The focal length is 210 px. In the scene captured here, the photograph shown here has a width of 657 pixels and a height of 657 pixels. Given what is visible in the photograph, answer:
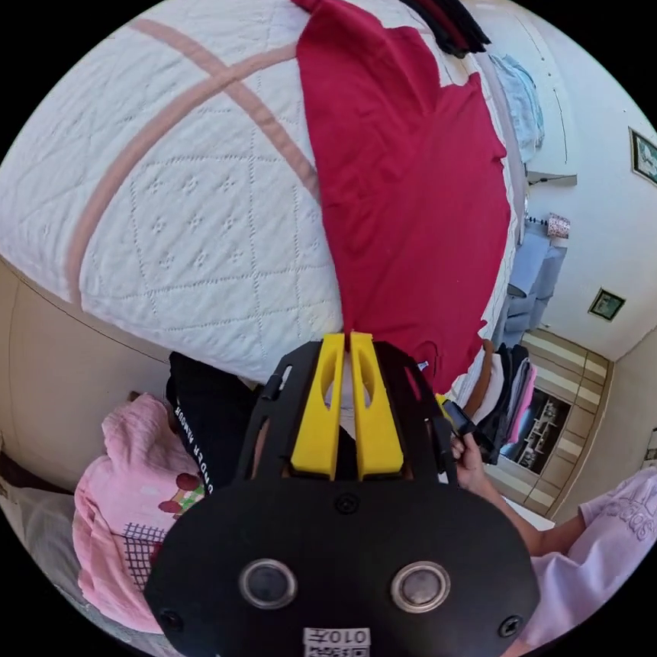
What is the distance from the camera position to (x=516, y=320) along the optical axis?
3.102 meters

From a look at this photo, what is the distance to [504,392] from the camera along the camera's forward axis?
824 millimetres

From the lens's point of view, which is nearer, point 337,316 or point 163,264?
point 163,264

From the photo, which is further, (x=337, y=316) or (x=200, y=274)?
(x=337, y=316)

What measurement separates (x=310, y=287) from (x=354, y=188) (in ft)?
0.384

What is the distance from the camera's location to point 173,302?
5.93 inches

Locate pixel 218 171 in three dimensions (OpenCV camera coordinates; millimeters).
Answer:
(-81, -115, 121)

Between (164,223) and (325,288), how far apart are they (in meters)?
0.162

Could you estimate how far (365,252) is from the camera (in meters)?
0.245

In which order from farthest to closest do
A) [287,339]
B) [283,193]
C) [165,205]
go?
[287,339] → [283,193] → [165,205]

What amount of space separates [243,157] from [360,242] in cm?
15.2

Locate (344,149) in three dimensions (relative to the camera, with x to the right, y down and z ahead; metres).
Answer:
(0.014, -0.180, 0.172)

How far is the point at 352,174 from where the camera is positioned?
0.627 feet

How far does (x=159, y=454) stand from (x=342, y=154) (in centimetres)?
90.7

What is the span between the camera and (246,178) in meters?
0.135

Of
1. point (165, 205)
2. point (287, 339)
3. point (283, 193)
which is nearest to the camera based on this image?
point (165, 205)

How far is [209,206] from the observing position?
130 millimetres

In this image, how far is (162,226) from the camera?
0.117 metres

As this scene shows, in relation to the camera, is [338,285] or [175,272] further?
[338,285]

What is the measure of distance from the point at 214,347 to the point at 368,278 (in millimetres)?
193

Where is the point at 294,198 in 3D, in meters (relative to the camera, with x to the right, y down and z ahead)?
(-0.030, -0.114, 0.169)

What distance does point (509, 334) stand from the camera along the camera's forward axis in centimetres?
353.3

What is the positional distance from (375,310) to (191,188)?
0.801ft
